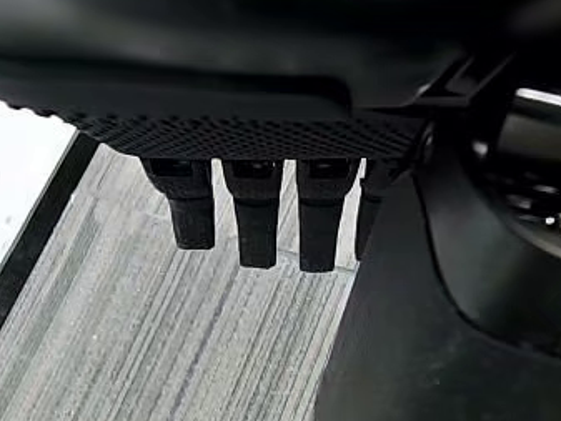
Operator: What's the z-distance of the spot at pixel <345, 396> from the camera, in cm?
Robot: 6.5 centimeters.
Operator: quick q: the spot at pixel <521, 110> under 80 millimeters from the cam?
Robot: Yes.
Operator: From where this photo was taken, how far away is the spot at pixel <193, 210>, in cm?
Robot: 15.1 centimeters.
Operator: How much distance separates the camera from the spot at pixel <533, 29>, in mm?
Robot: 53 millimeters.
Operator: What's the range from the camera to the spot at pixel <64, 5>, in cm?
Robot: 5.2 centimeters.
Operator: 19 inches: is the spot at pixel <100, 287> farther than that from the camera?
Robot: Yes.
